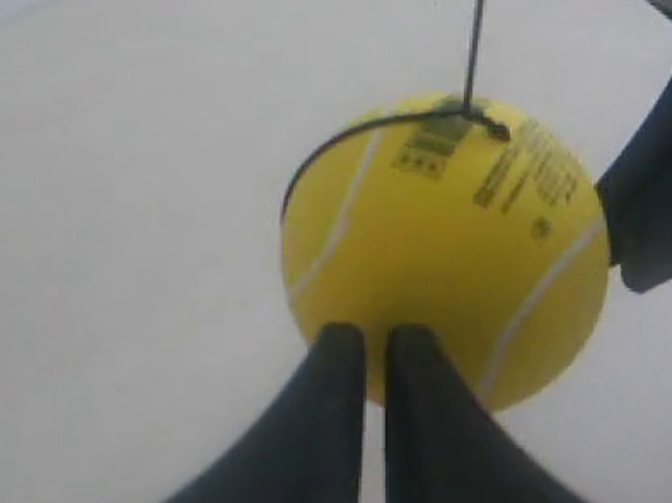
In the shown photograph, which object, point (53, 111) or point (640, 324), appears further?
point (53, 111)

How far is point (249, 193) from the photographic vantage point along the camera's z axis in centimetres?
38.8

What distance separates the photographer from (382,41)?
484 mm

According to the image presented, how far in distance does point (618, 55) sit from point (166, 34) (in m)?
0.264

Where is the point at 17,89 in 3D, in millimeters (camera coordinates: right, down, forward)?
(-170, -88, 460)

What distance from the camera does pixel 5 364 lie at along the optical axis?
32.3 cm

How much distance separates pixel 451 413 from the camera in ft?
0.296

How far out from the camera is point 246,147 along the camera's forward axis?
1.360 ft

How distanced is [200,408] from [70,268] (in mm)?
96

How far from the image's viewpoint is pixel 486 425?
0.291ft

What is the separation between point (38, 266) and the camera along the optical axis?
0.359 m

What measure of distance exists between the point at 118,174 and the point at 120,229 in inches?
1.60

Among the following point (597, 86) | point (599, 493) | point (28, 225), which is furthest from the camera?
point (597, 86)

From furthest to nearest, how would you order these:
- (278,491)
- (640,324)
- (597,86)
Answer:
1. (597,86)
2. (640,324)
3. (278,491)

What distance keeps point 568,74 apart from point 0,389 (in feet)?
1.043

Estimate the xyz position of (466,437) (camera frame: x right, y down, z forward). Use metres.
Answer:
(0.013, 0.019, 0.085)

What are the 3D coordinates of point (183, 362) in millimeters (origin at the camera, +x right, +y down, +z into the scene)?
(-56, 41, 318)

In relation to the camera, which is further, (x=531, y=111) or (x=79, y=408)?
(x=531, y=111)

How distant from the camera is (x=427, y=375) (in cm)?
10.0

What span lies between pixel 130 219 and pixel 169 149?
0.172 feet

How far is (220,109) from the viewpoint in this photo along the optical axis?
439mm

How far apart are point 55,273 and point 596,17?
34.0cm
